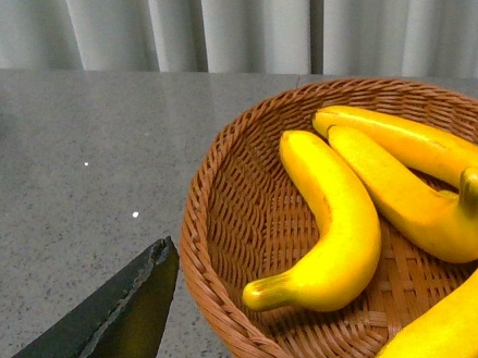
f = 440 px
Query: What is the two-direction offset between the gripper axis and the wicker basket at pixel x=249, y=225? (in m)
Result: It's 0.048 m to the left and 0.138 m down in the gripper's frame.
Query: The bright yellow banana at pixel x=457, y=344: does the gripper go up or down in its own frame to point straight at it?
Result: It's down.
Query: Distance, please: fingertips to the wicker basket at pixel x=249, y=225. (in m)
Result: The gap is 0.225 m.
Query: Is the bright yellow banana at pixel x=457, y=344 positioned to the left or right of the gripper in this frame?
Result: Right, as far as I can tell.
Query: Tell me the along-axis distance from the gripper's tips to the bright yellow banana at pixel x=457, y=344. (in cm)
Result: 5.6 cm.
